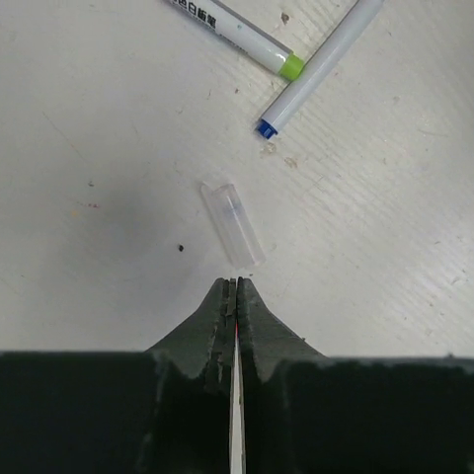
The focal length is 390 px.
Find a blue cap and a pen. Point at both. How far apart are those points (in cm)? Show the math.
Blue cap: at (266, 128), depth ≈ 16.7 cm
Pen: at (212, 14), depth ≈ 15.0 cm
Offset in the image plane ≈ 4.6 cm
Depth offset = 16.7 - 15.0 = 1.7 cm
Total distance = √(offset in the image plane² + depth offset²) = √(4.6² + 1.7²) = 4.9 cm
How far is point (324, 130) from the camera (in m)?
0.18
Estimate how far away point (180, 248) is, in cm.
18.6
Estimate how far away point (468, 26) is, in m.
0.17
